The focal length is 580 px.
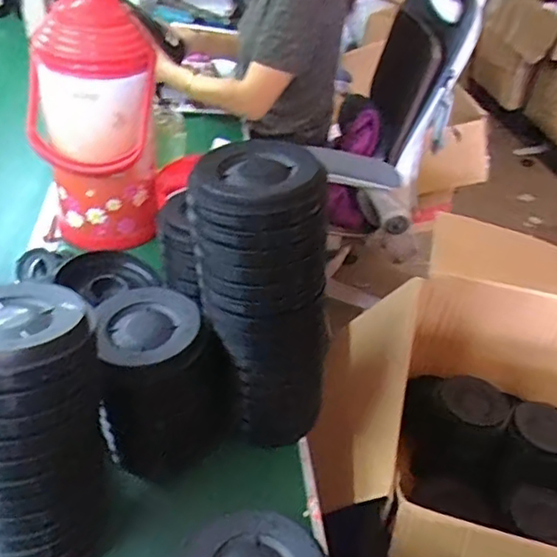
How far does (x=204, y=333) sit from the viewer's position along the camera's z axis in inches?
22.84

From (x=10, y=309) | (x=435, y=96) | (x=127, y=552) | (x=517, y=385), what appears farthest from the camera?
(x=435, y=96)

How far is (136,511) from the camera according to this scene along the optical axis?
22.31 inches

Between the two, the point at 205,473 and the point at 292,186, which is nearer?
the point at 292,186

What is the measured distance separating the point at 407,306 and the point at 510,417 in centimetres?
24.8

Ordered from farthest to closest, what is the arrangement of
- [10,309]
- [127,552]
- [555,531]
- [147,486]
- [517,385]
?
[517,385] > [555,531] > [147,486] > [127,552] > [10,309]

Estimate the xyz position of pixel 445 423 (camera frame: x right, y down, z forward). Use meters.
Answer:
(0.273, 0.237, 0.951)

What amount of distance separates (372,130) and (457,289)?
0.71m

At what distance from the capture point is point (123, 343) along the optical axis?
0.55 m

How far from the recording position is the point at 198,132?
1.38 metres

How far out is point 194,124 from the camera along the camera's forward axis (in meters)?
1.37

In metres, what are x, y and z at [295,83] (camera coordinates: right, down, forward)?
(0.038, -0.424, 1.266)

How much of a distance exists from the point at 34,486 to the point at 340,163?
101.4 centimetres

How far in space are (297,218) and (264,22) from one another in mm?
1002

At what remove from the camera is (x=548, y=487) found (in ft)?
3.04

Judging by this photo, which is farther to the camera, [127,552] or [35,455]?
[127,552]

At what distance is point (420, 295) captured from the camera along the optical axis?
1.00 meters

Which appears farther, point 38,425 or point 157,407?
point 157,407

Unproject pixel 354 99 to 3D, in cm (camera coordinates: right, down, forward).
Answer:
(23.8, -55.7, 181.5)

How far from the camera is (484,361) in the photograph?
1047 mm

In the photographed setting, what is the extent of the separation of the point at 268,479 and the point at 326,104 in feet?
3.14

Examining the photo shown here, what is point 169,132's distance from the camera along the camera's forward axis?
1001mm

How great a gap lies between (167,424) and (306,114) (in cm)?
92.1
